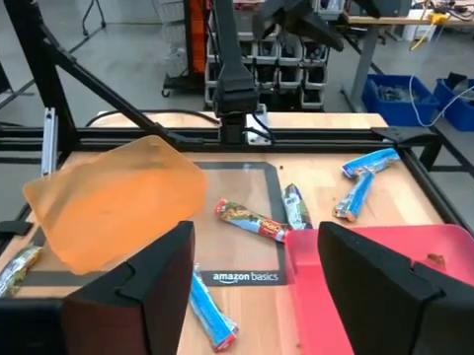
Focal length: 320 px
the wrapper seen at <232, 212> from gripper fingertips:
0.42 meters
